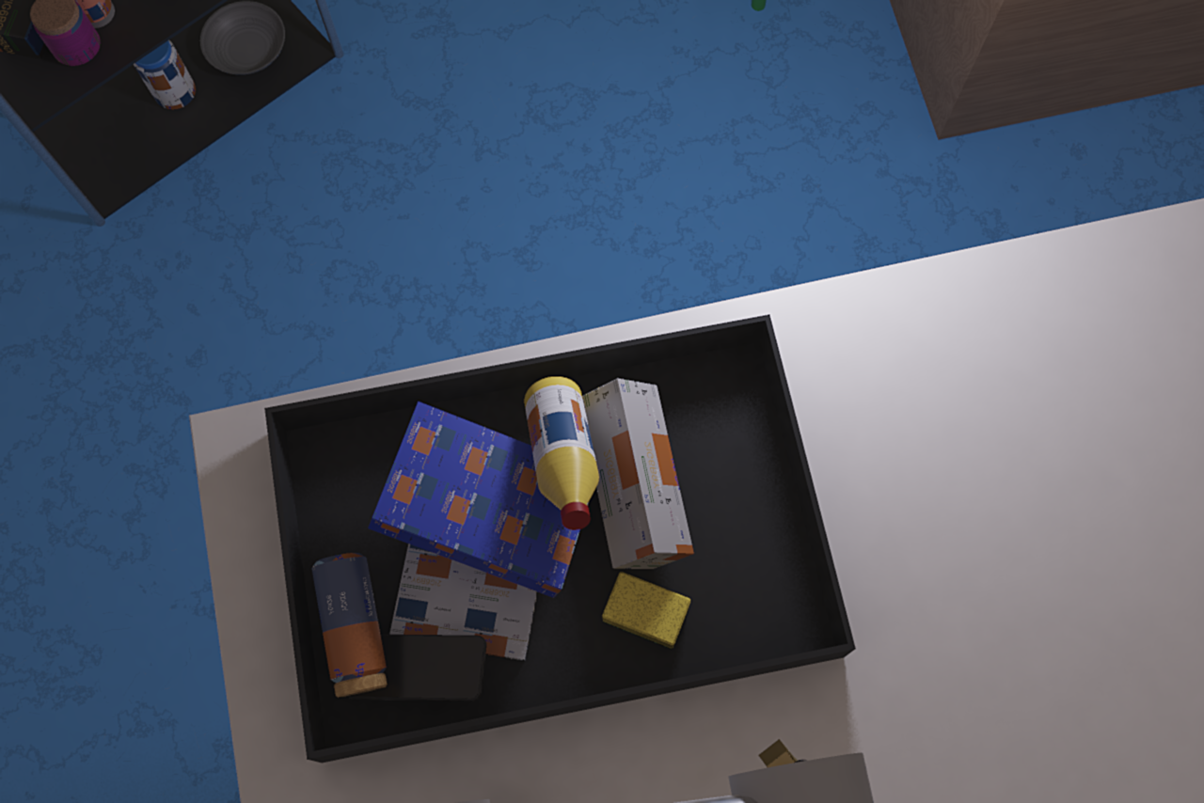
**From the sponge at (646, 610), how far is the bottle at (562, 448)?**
0.22 meters

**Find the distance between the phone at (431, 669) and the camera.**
1.45 meters

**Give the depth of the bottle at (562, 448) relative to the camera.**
1.41 meters

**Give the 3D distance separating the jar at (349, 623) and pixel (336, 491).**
0.20 meters

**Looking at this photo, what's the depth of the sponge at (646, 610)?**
1.46 meters

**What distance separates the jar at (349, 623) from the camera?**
1.40 meters

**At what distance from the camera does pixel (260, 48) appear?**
2.52 meters

